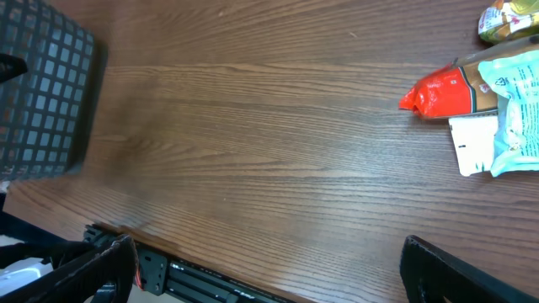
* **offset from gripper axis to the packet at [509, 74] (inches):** 9.8 right, 1.1 up
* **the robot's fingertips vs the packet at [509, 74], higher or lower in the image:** lower
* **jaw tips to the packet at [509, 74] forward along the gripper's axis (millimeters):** 215
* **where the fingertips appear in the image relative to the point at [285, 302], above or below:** above
